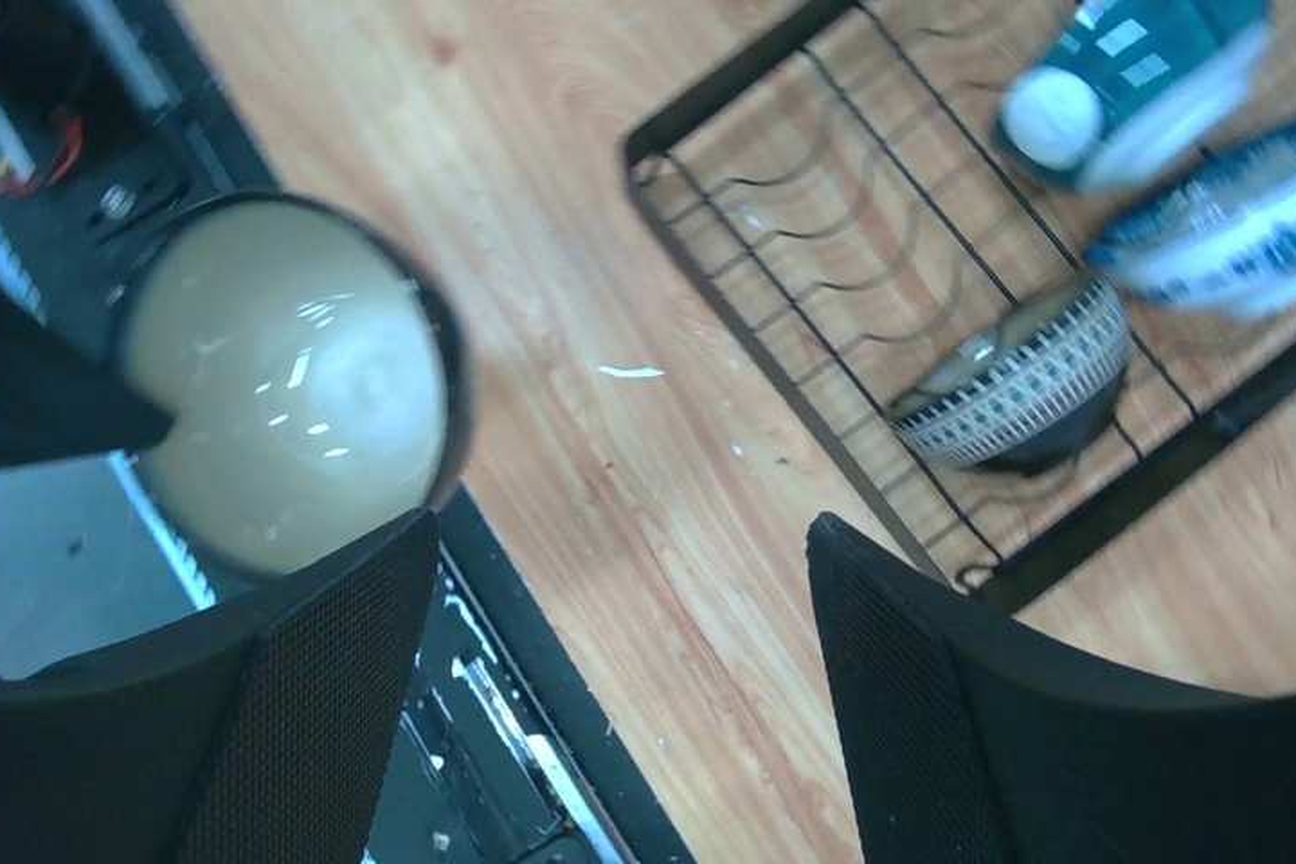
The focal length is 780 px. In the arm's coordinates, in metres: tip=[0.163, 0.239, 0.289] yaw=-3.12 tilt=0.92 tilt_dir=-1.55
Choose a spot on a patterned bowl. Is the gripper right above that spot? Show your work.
Patterned bowl: pixel (1003, 413)
Spot straight below the gripper: (645, 490)
Gap right in the picture ~ 0.147 m
Gap up in the picture ~ 0.035 m
Picture right, in the arm's axes = (cos(yaw), sin(yaw)) = (cos(-3.12), sin(-3.12)) = (-1.000, -0.022)
Picture up, in the arm's axes = (-sin(yaw), cos(yaw)) = (0.022, -1.000)
Move = gap right * picture right + gap up * picture up = 0.147 * (-1.000, -0.022) + 0.035 * (0.022, -1.000) = (-0.146, -0.038) m
New position = tip + move = (0.163, 0.239) + (-0.146, -0.038) = (0.017, 0.201) m
Length of the move = sqrt((-0.146)**2 + (-0.038)**2) = 0.151 m
Lined up (within 0.02 m)? 0.151 >= 0.02, so no
